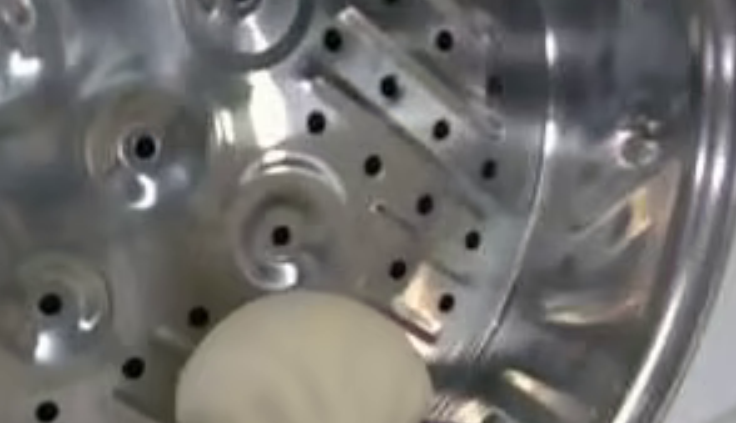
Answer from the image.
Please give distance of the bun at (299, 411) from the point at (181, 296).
I get 50 mm.
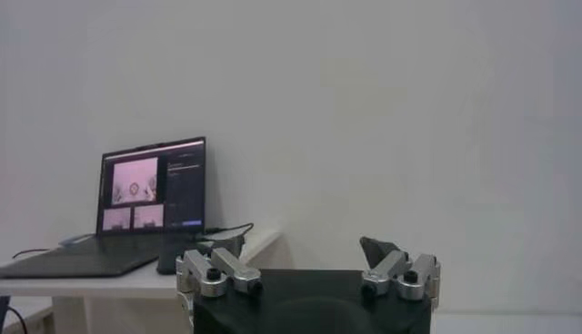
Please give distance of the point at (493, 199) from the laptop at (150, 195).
I get 817 mm.
